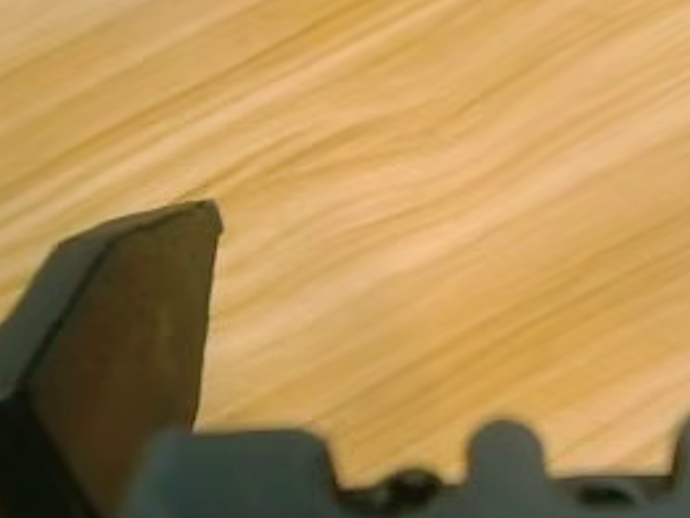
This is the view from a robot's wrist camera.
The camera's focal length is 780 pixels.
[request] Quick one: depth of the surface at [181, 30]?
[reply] 34.3 cm
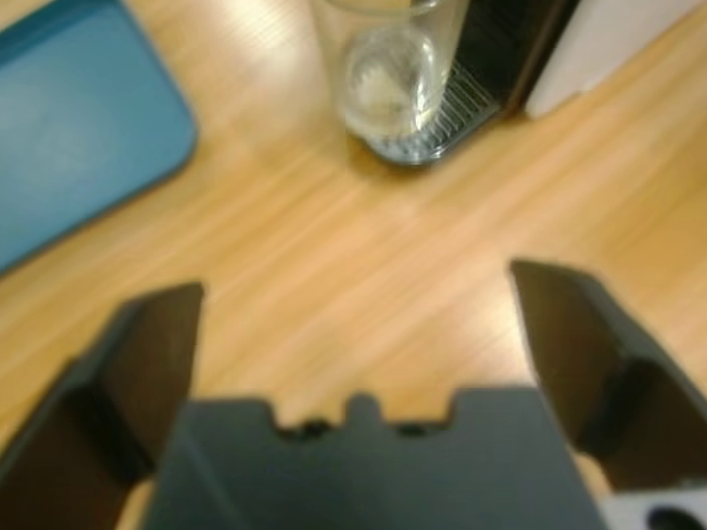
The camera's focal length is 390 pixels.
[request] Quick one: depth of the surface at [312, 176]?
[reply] 25.8 cm
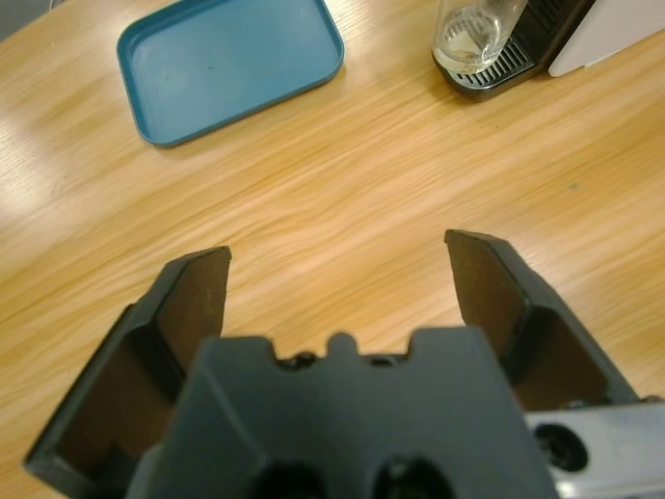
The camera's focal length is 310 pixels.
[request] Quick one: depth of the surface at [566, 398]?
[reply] 6.9 cm
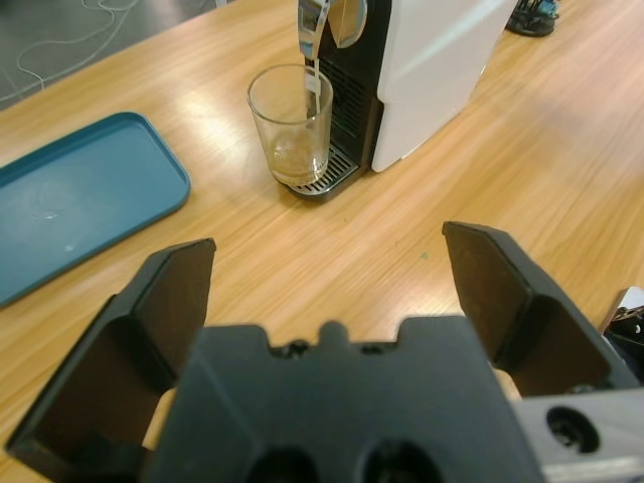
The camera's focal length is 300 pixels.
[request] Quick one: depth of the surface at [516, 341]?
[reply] 7.9 cm
